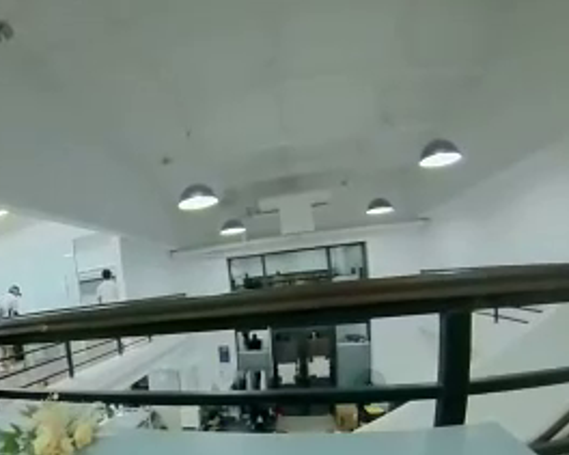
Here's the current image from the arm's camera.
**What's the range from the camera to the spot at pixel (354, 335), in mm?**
7096

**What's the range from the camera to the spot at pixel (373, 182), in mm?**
6381

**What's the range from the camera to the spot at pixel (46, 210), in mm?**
2992

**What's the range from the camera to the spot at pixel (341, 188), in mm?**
6388

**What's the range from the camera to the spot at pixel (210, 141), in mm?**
4831

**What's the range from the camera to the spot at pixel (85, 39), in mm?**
2635

